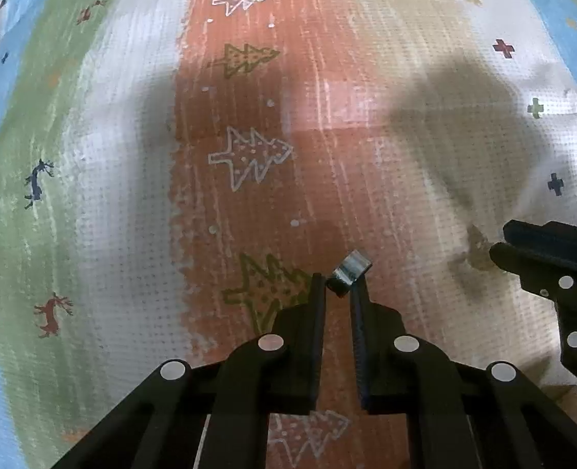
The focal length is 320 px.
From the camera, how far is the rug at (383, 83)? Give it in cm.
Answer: Around 16.2 cm.
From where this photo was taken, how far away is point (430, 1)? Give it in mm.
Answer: Around 175 mm.
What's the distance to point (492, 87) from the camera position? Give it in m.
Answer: Around 0.160 m.
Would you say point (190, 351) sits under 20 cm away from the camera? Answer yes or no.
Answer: Yes.
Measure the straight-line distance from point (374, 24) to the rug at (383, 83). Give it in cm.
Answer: Around 5.3 cm.
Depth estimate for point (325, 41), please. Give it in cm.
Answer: Around 16.7 cm.
